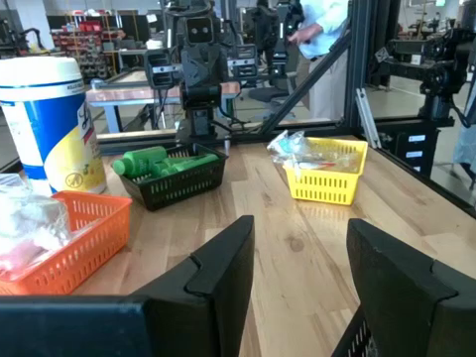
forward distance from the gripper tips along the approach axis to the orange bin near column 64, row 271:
0.164 m.
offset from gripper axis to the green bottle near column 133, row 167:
0.216 m left / 0.085 m down.
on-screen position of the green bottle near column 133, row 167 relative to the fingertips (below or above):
Above.
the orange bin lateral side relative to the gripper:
Left.
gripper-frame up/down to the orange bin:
0.132 m down.
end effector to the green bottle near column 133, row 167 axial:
0.351 m.
